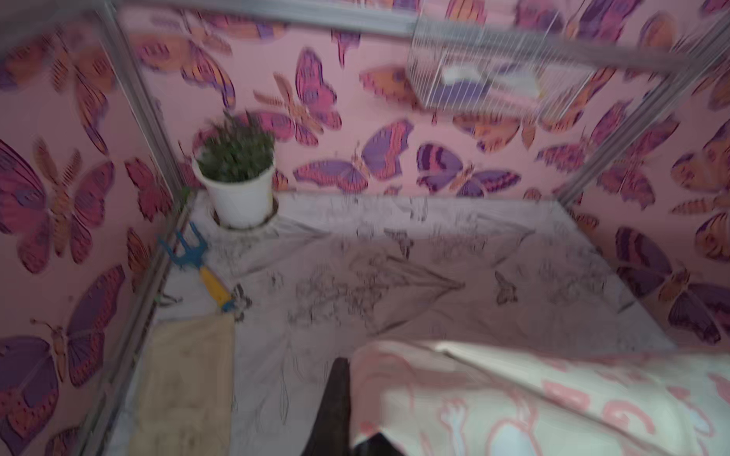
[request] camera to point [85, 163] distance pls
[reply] 399 millimeters
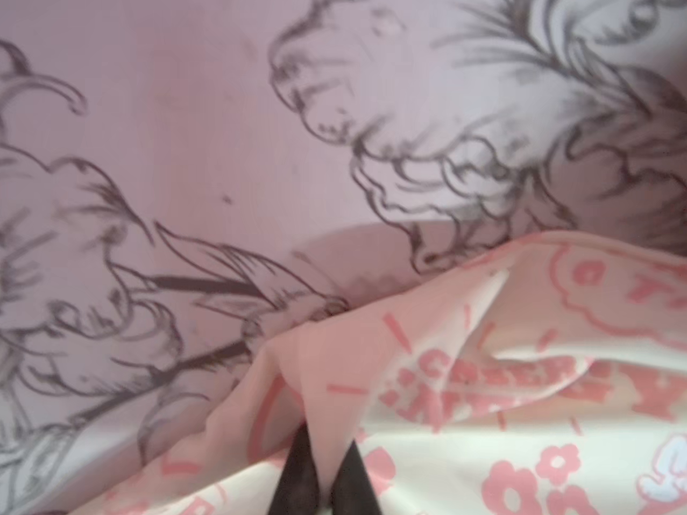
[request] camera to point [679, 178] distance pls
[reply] 93 millimeters
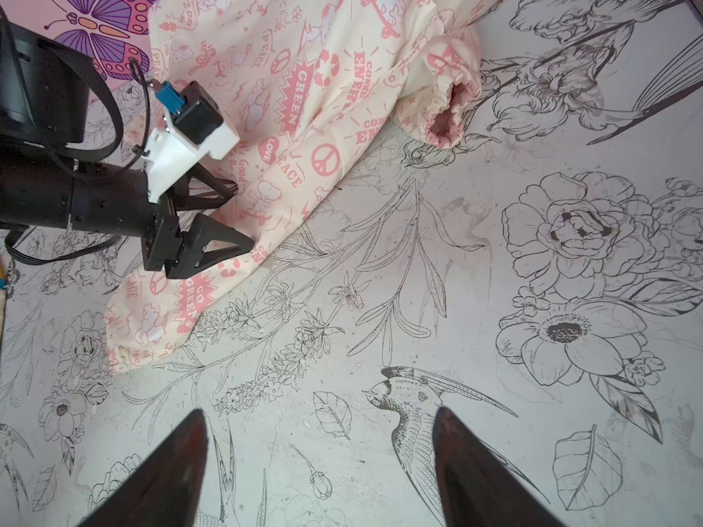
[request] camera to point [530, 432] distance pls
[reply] 253 millimeters
